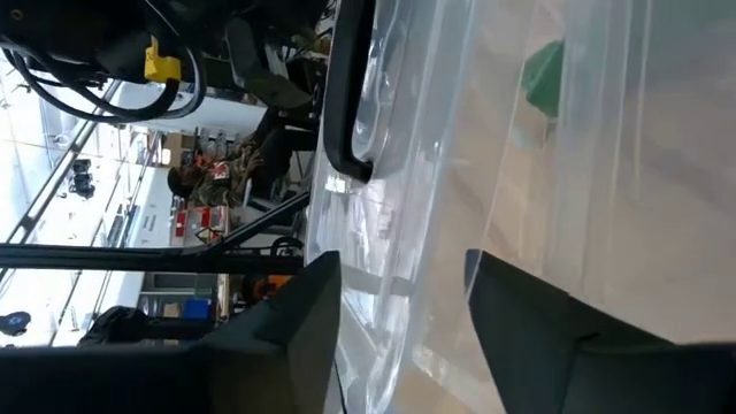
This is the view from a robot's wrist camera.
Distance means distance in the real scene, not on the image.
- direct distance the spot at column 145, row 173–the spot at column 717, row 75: 4549 millimetres
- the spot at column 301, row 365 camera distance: 64 millimetres
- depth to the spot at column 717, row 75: 188 millimetres
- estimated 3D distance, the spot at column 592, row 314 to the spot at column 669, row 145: 193 millimetres
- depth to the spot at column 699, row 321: 183 millimetres
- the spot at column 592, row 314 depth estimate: 67 millimetres
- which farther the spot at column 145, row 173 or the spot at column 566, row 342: The spot at column 145, row 173
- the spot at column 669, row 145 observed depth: 203 millimetres
